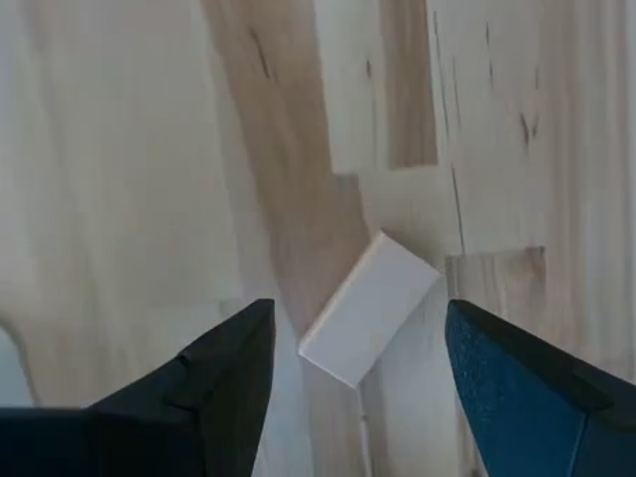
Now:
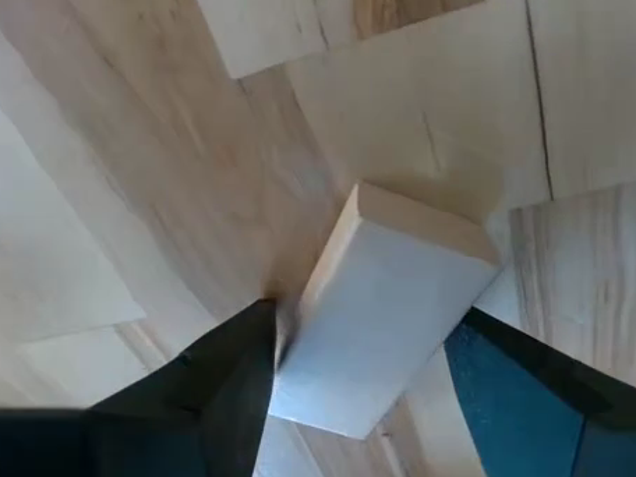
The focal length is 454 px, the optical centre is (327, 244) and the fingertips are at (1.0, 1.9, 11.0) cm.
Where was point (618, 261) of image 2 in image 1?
[496, 295]
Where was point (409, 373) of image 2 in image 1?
[385, 342]
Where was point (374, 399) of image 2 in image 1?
[363, 358]
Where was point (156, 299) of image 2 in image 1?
[254, 286]
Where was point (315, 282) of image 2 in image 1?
[352, 275]
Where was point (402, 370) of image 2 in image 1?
[381, 339]
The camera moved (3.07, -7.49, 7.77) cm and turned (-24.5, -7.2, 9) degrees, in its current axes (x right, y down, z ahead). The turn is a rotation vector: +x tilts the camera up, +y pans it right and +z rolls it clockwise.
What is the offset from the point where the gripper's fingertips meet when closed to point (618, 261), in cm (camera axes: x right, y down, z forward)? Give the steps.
Match in image 1: (496, 295)
Lens distortion: small
Without the rotation = (496, 295) rotated by (24.5, 7.2, -9) degrees = (568, 57)
Disparity in y = 57 - 261 = -204 px
Pixels from centre = 57 - 244 = -187 px
Depth = (focal length × move down - pixels from centre × move ahead) / disparity = (454 × (-7.49) - (-187) × 7.77) / (-204) = (-3400.46 - (-1452.99)) / (-204) = -1947.47 / (-204) = 9.5 cm
Right of the camera = (x - centre x) × depth / focal length = (618 - 327) × 9.5 / 454 = 6.1 cm
Down from the camera = (y - centre y) × depth / focal length = (261 - 244) × 9.5 / 454 = 0.4 cm
Offset = (right, down, depth) - fingertips = (6.1, 0.4, 9.5) - (1.0, 1.9, 11.0) = (5.1, -1.5, -1.5) cm
Would closing now pinch that exact spot? no
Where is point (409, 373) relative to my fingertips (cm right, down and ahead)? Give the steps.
Match in image 1: (385, 342)
Lens distortion: small
Without the rotation = (385, 342) rotated by (24.5, 7.2, -9) degrees = (445, 130)
Disparity in y = 130 - 373 = -243 px
Pixels from centre = 130 - 244 = -114 px
Depth = (focal length × move down - pixels from centre × move ahead) / disparity = (454 × (-7.49) - (-114) × 7.77) / (-243) = (-3400.46 - (-885.78)) / (-243) = -2514.68 / (-243) = 10.3 cm
Right of the camera = (x - centre x) × depth / focal length = (409 - 327) × 10.3 / 454 = 1.9 cm
Down from the camera = (y - centre y) × depth / focal length = (373 - 244) × 10.3 / 454 = 2.9 cm
Offset = (right, down, depth) - fingertips = (1.9, 2.9, 10.3) - (1.0, 1.9, 11.0) = (0.9, 1.0, -0.7) cm
Would closing now pinch that exact spot? yes
